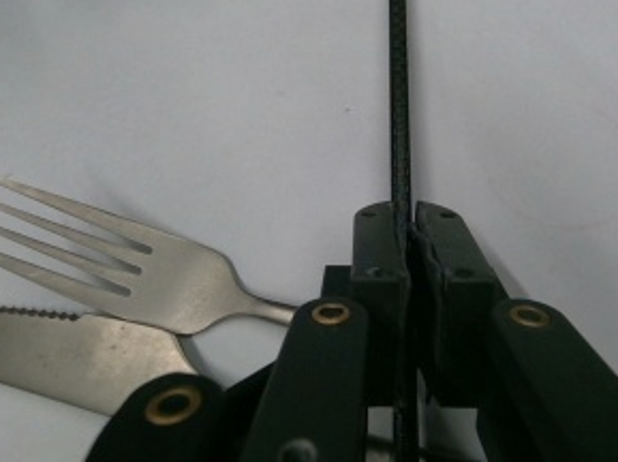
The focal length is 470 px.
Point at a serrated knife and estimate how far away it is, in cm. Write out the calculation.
Location: (35, 347)
Opposite edges: (36, 392), (55, 312)
Apparent size = sqrt((55 - 36)**2 + (392 - 312)**2) = 82 px
True size ~ 1.9 cm
Distance from the camera = focal length * true size / apparent size = 470 * 1.9 / 82 = 10.9 cm
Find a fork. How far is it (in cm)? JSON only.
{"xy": [122, 264], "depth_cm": 12.4}
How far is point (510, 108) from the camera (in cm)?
12.9
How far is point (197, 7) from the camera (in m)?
0.167
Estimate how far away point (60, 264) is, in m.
0.127
